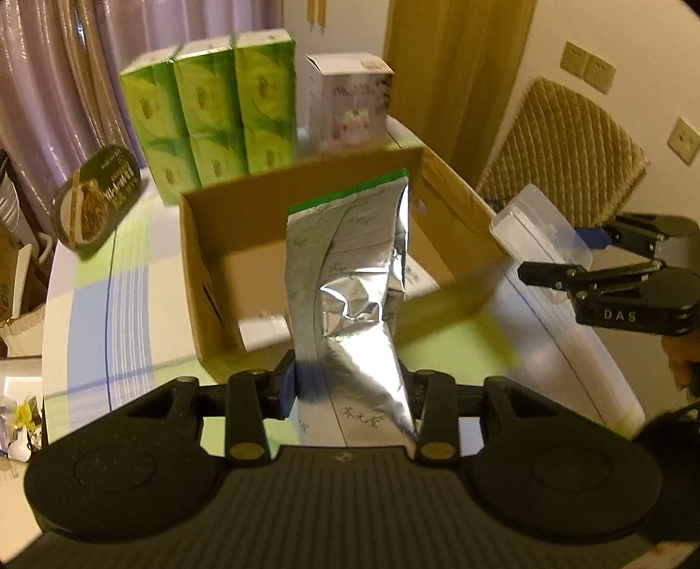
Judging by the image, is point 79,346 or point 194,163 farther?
point 194,163

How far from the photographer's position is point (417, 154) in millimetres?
429

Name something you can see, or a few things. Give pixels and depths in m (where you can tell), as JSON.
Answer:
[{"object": "silver foil pouch", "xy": [350, 281], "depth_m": 0.126}, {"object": "open cardboard box", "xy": [204, 270]}]

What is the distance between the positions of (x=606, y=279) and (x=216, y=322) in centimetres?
35.6

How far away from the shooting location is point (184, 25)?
88.4cm

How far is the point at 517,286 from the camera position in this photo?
449 millimetres

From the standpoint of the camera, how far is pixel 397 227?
0.409ft

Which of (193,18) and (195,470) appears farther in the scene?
(193,18)

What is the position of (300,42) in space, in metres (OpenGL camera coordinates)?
(-0.159, 0.877, -0.967)

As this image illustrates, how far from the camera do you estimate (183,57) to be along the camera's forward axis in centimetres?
31.5

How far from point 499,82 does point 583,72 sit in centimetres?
28.4

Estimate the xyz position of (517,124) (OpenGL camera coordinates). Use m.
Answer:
(0.528, 0.464, -0.801)

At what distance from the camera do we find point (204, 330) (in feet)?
0.866

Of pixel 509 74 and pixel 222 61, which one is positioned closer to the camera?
pixel 222 61

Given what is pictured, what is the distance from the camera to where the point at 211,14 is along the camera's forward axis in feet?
2.972

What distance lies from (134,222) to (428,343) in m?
0.516

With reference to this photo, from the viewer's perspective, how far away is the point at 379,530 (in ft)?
0.130

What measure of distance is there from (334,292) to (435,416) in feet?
0.216
